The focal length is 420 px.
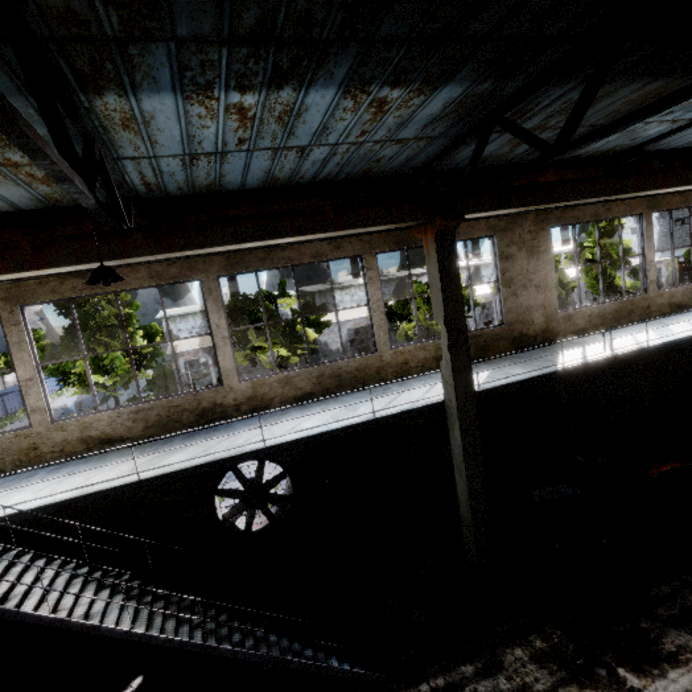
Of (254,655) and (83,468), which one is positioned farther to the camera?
(83,468)

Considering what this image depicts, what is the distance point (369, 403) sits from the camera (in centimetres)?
997

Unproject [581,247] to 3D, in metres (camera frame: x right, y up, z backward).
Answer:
(19.99, 8.29, -36.45)

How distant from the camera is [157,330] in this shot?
27.5 metres

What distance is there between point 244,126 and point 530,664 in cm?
1014

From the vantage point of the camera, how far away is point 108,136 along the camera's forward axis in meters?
6.35

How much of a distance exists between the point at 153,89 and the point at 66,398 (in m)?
59.1

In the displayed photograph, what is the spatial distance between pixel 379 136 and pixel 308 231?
2.60 m

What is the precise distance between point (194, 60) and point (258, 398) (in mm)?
7209

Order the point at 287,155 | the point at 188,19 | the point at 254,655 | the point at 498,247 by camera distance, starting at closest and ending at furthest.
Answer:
1. the point at 188,19
2. the point at 254,655
3. the point at 287,155
4. the point at 498,247

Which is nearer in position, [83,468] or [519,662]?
[519,662]

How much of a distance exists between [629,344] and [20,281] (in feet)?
48.6

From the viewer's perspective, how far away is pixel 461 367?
8.66 metres

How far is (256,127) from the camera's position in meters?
6.97

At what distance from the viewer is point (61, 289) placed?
9.02 meters

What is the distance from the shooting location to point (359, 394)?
1101 centimetres

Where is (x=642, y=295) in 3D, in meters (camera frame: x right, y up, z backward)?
(9.82, 1.66, -14.23)

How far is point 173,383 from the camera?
33.7 meters

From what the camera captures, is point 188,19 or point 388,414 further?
point 388,414

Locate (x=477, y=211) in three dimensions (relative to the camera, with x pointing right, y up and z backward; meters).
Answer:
(2.62, 2.66, -8.54)

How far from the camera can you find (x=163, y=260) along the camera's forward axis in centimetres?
953

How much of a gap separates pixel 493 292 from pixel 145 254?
1380 inches

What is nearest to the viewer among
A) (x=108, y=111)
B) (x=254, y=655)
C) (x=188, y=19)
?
(x=188, y=19)
